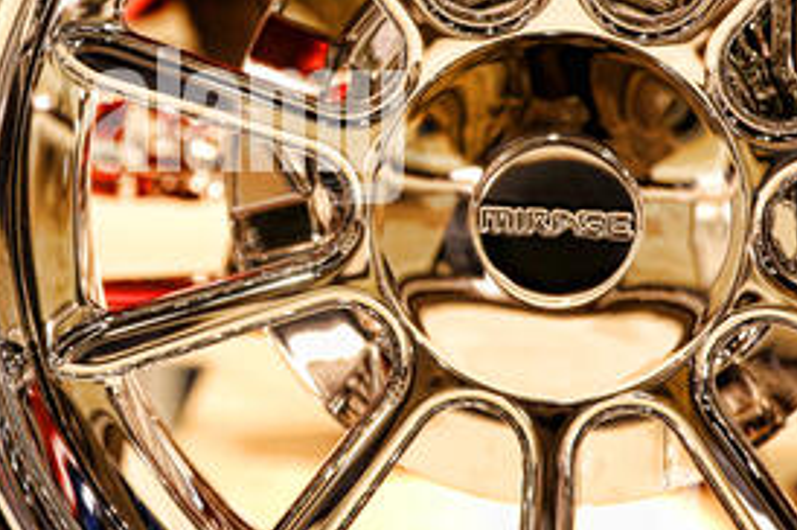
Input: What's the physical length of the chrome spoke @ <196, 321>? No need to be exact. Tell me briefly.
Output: The true length of the chrome spoke @ <196, 321>, not its pixel size, is 14 cm.
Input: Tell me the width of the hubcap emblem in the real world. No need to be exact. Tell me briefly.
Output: For the hubcap emblem, the width is 7 cm.
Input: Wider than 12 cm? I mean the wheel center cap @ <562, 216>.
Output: Yes.
